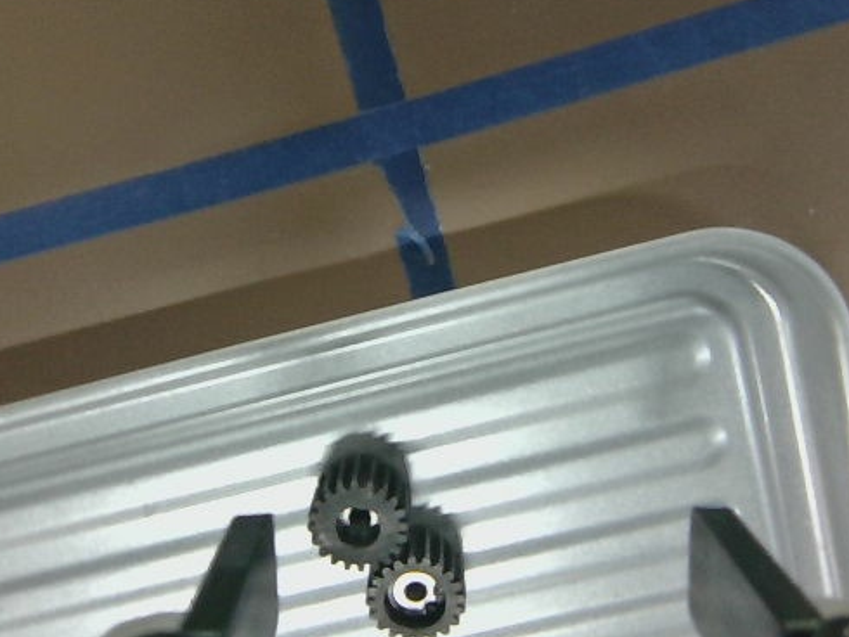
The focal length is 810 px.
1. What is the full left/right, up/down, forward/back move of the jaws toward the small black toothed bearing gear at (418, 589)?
Left: 0.5 in, down: 0.7 in, forward: 0.5 in
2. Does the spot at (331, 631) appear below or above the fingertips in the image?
Below
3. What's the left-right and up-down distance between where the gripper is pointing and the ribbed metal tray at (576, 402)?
Right: 0.9 in, up: 0.9 in
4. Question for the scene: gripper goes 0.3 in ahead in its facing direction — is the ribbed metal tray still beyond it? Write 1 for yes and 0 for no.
1
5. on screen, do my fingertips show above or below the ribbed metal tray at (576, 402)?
Below
